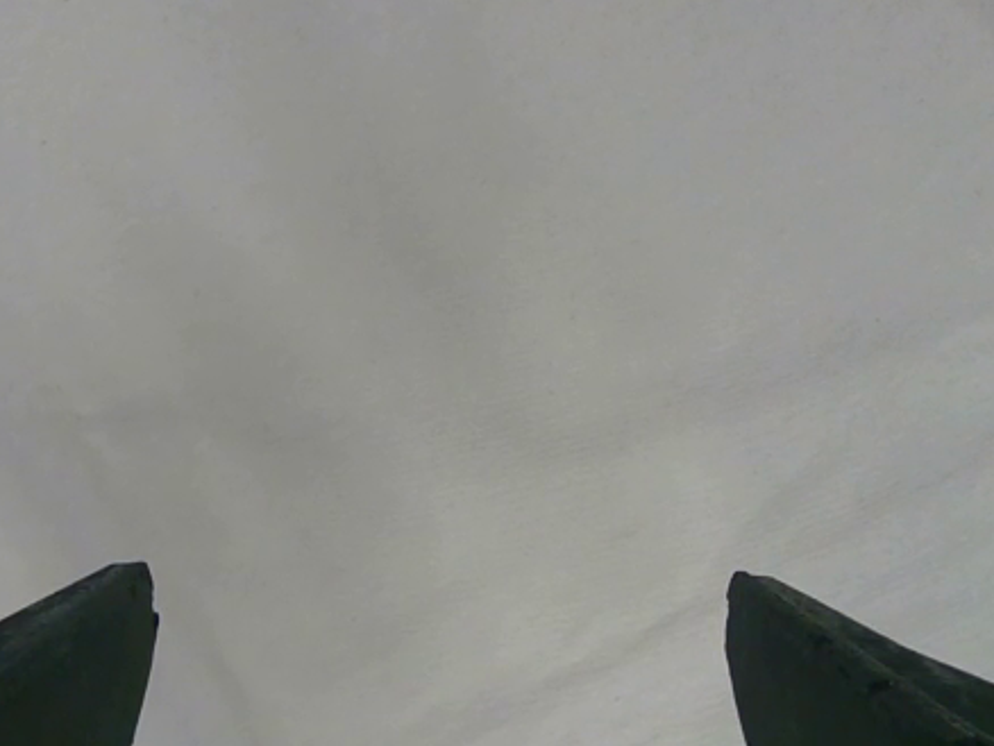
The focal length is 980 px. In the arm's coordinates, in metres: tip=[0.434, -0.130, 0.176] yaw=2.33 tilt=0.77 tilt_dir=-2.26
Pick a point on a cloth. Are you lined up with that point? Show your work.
Cloth: pixel (457, 282)
Going straight down, the gripper lands at: (503, 475)
Offset right in the picture ~ -0.014 m
Offset up in the picture ~ 0.059 m
Picture right, in the arm's axes = (cos(yaw), sin(yaw)) = (cos(2.33), sin(2.33)) = (-0.688, 0.725)
Picture up, in the arm's axes = (-sin(yaw), cos(yaw)) = (-0.725, -0.688)
Move = offset right * picture right + offset up * picture up = -0.014 * (-0.688, 0.725) + 0.059 * (-0.725, -0.688) = (-0.033, -0.051) m
Target = tip + move = (0.434, -0.130) + (-0.033, -0.051) = (0.401, -0.181) m
Length of the move = sqrt((-0.033)**2 + (-0.051)**2) = 0.061 m
Lined up (within 0.02 m)? 0.061 >= 0.02, so no
